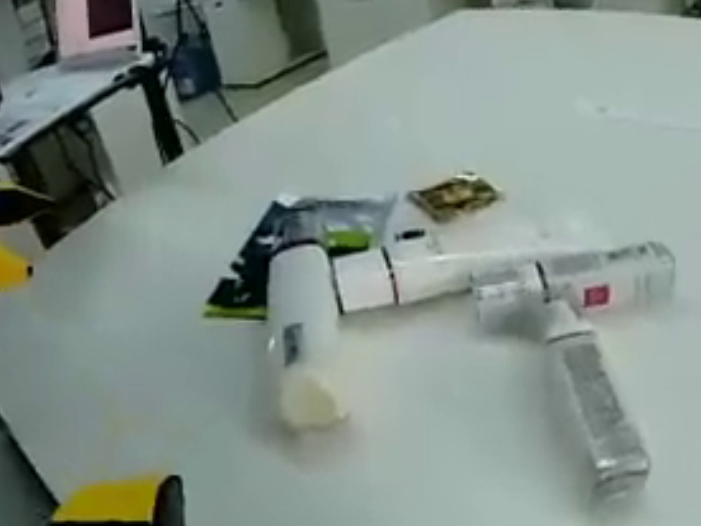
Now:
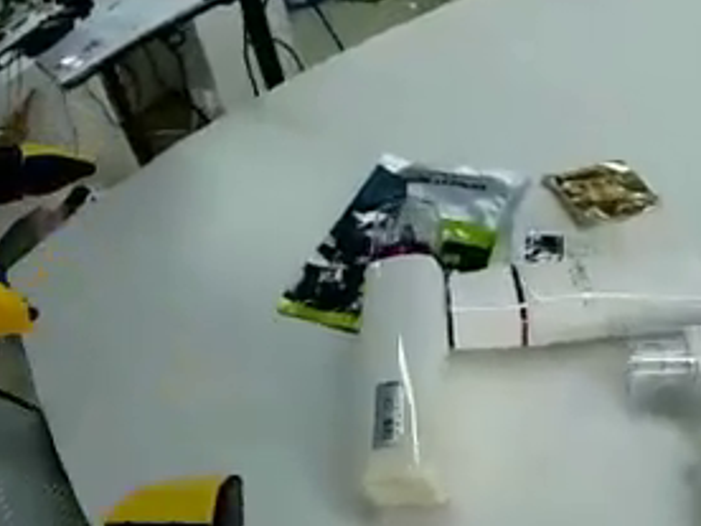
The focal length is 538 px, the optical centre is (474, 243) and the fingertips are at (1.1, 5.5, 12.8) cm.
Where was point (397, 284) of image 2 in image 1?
[293, 266]
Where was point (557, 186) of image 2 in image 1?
[420, 198]
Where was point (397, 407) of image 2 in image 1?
[300, 339]
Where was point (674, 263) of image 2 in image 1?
[514, 235]
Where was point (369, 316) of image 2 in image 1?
[274, 291]
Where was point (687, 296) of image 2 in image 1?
[521, 249]
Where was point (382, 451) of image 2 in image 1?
[291, 369]
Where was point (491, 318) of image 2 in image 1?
[369, 285]
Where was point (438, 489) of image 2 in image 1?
[338, 403]
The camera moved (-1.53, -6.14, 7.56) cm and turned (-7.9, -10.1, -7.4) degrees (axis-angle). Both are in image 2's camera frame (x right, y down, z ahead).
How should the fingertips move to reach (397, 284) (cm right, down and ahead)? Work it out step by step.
In image 1: (293, 266)
Lens distortion: small
With the camera's turn undone = (293, 266) rotated by (7.9, 10.1, 7.4) degrees = (396, 176)
Parallax in y = 176 − 284 = -108 px
Pixels from centre = 176 − 243 = -67 px
Depth = (focal length × move down − pixels from centre × move ahead) / parallax = (538 × (-6.14) − (-67) × 7.56) / (-108) = (-3303.32 − (-506.52)) / (-108) = -2796.8 / (-108) = 25.9 cm
Right of the camera = (x − centre x) × depth / focal length = (397 − 474) × 25.9 / 538 = -3.7 cm
Down from the camera = (y − centre y) × depth / focal length = (284 − 243) × 25.9 / 538 = 2.0 cm
Offset = (right, down, depth) − fingertips = (-3.7, 2.0, 25.9) − (1.1, 5.5, 12.8) = (-4.8, -3.5, 13.1) cm
Would closing now pinch that exact spot? no
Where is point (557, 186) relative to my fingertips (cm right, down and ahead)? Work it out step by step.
In image 1: (420, 198)
Lens distortion: small
With the camera's turn undone = (420, 198) rotated by (7.9, 10.1, 7.4) degrees = (526, 121)
Parallax in y = 121 − 186 = -65 px
Pixels from centre = 121 − 243 = -122 px
Depth = (focal length × move down − pixels from centre × move ahead) / parallax = (538 × (-6.14) − (-122) × 7.56) / (-65) = (-3303.32 − (-922.32)) / (-65) = -2381 / (-65) = 36.6 cm
Right of the camera = (x − centre x) × depth / focal length = (557 − 474) × 36.6 / 538 = 5.6 cm
Down from the camera = (y − centre y) × depth / focal length = (186 − 243) × 36.6 / 538 = -3.9 cm
Offset = (right, down, depth) − fingertips = (5.6, -3.9, 36.6) − (1.1, 5.5, 12.8) = (4.5, -9.4, 23.8) cm
Would closing now pinch that exact spot? no
